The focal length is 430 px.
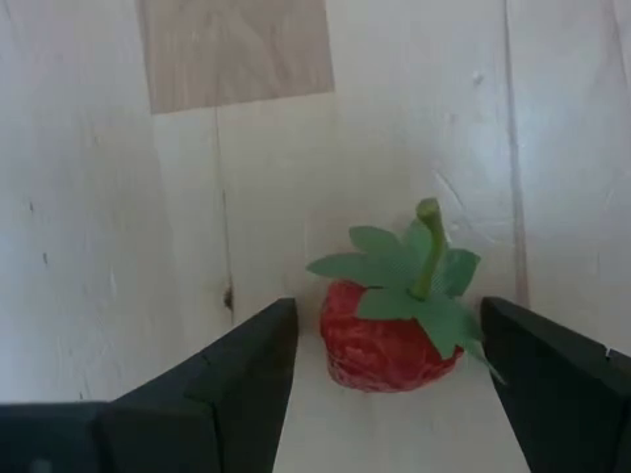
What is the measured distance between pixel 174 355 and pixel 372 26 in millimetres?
92

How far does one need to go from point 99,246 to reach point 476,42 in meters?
0.101

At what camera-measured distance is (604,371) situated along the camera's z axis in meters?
0.062

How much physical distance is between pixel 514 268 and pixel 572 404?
1.55 inches

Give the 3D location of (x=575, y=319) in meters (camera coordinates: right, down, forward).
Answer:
(0.063, 0.020, 0.099)

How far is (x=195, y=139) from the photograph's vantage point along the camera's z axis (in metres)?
0.103

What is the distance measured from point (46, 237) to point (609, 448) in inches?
4.81

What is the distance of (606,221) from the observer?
96 mm

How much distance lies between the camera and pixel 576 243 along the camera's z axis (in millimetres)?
97

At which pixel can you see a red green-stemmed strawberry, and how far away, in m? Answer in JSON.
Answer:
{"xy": [389, 334], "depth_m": 0.092}

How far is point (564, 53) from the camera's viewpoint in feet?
0.306

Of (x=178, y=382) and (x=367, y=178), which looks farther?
(x=367, y=178)

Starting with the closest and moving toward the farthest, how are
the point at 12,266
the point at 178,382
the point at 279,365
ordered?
1. the point at 178,382
2. the point at 279,365
3. the point at 12,266

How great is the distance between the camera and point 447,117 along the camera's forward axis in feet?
0.318

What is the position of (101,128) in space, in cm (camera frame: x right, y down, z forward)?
(-5.0, -2.6, 10.4)

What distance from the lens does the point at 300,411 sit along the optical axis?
10.7 cm

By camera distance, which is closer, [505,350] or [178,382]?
[178,382]

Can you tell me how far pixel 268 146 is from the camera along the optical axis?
0.332ft
